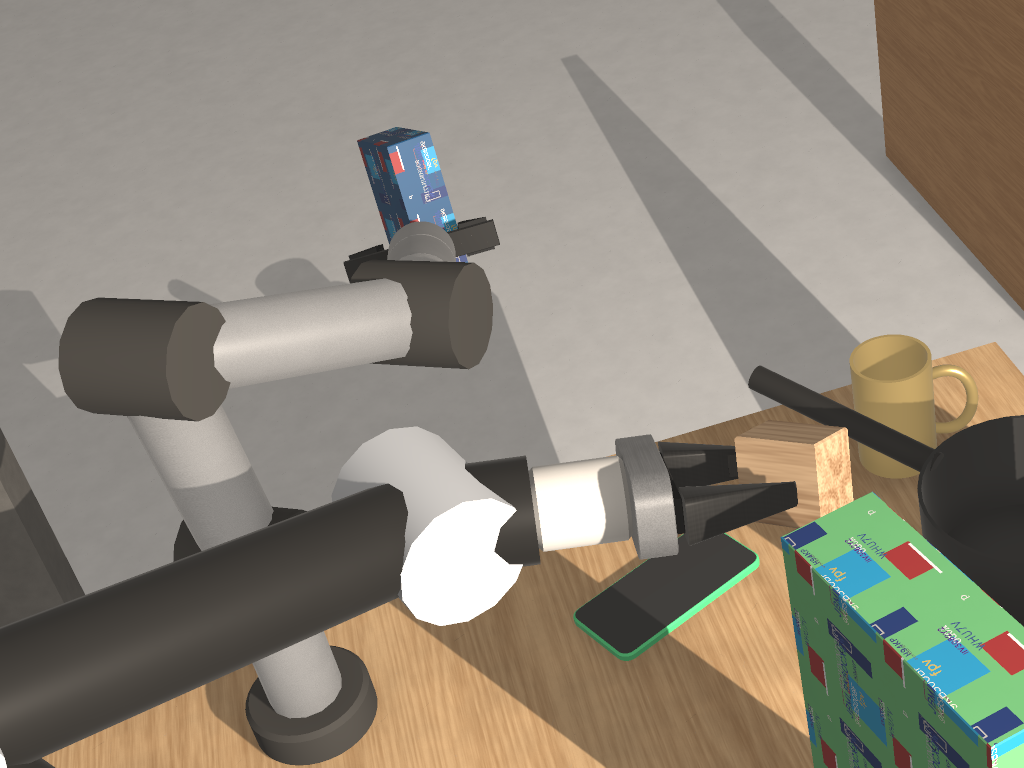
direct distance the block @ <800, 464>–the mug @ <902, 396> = 1.1 ft
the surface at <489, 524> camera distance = 3.3 ft
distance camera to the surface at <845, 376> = 8.7 ft
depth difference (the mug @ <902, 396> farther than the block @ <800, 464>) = 1.0 ft
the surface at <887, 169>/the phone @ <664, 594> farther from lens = The surface at <887, 169>
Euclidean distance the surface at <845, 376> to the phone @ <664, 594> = 4.6 ft
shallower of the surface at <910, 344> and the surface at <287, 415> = The surface at <910, 344>
